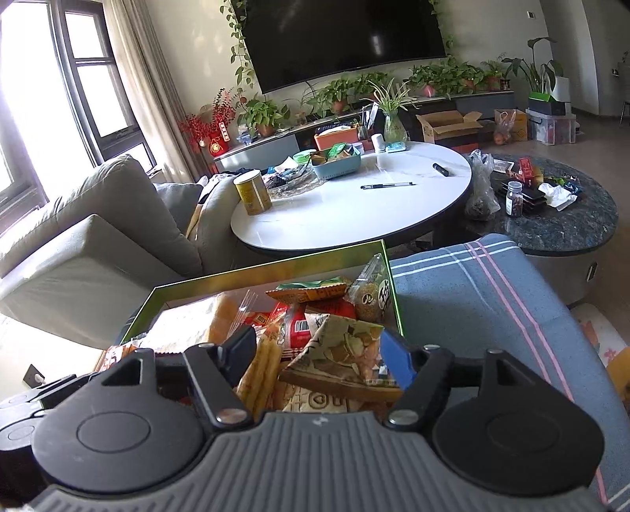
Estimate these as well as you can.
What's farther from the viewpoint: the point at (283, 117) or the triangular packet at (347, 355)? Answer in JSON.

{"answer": "point at (283, 117)"}

